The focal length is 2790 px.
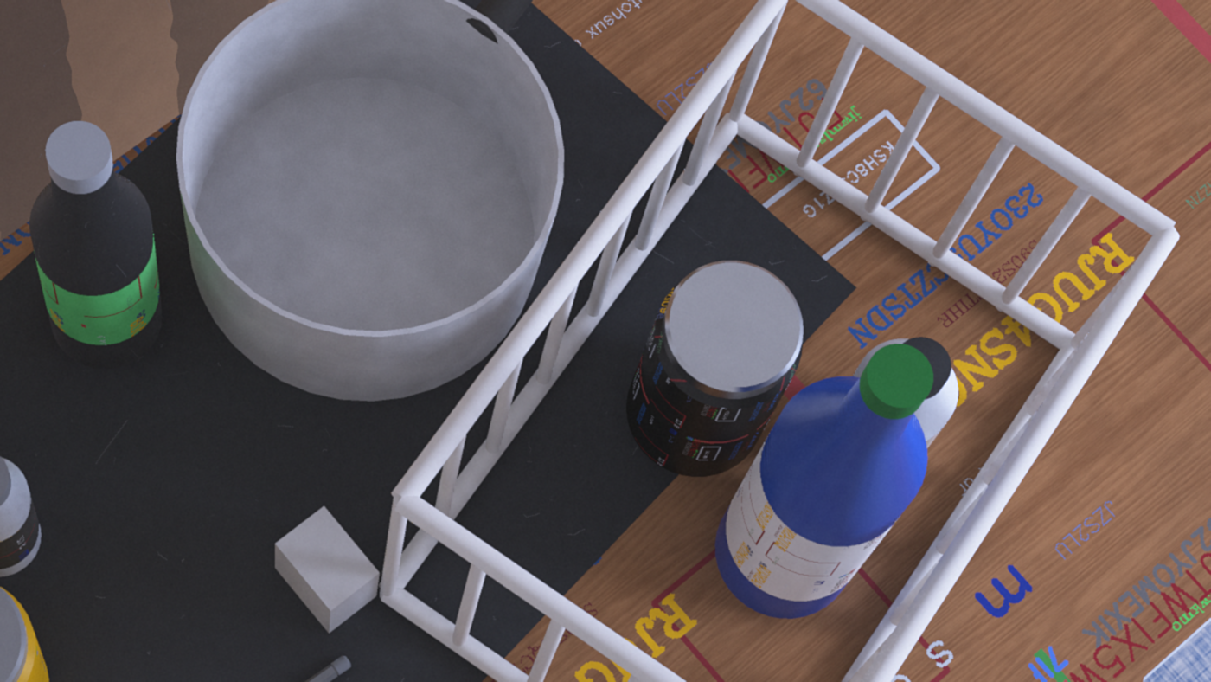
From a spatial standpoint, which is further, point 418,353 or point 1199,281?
point 1199,281

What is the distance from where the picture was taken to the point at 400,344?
4.694ft

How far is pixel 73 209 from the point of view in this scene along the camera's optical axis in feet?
4.373

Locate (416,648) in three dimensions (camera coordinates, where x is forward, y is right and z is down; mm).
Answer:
(1479, -100, 163)

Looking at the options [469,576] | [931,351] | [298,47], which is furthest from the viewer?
[298,47]

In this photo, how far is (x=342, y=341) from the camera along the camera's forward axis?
4.663 feet

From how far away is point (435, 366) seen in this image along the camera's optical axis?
1.486m

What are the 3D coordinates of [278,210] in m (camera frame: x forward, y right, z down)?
(1.547, -0.181, -0.072)

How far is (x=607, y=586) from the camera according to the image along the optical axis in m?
1.502

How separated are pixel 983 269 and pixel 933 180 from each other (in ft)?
0.196

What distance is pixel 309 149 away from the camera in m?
1.561

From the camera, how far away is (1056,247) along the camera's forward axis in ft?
5.239

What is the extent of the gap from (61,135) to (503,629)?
0.368m

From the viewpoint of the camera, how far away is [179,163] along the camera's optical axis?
1431 mm

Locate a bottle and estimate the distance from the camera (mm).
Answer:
(827,485), 1315 mm

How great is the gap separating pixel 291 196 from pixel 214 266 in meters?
0.134

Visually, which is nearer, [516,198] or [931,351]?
[931,351]

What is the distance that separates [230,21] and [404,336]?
0.835 meters
